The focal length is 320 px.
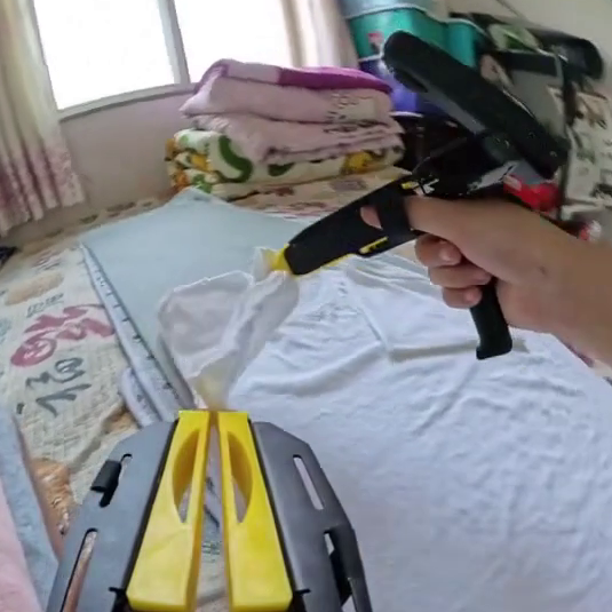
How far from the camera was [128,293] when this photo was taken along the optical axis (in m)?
0.572

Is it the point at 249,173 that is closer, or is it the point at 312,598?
the point at 312,598

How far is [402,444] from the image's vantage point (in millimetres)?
283

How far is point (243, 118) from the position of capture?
1.167 meters

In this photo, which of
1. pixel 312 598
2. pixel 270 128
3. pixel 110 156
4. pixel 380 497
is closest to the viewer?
pixel 312 598

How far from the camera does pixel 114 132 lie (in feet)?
4.676

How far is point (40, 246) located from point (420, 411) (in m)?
1.648

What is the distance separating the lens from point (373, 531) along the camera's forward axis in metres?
0.206

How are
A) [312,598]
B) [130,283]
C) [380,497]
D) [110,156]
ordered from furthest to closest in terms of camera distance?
[110,156] → [130,283] → [380,497] → [312,598]

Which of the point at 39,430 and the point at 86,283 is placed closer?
the point at 39,430

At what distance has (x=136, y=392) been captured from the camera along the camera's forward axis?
35.2cm

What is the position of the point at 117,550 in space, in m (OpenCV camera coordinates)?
(-0.040, 0.053, 0.048)

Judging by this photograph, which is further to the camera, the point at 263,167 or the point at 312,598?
the point at 263,167

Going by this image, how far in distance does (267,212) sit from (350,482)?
971mm

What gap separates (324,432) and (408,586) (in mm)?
155

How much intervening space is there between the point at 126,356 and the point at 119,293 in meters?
0.210

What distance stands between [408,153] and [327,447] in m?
1.909

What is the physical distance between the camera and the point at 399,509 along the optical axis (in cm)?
22.3

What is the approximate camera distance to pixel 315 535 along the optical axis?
0.065m

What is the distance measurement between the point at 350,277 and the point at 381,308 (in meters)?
0.111

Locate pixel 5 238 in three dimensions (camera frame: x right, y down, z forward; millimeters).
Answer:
(-1483, -491, 1207)

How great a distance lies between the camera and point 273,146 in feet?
3.856

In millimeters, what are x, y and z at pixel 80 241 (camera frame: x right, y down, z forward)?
(-824, -302, 1047)
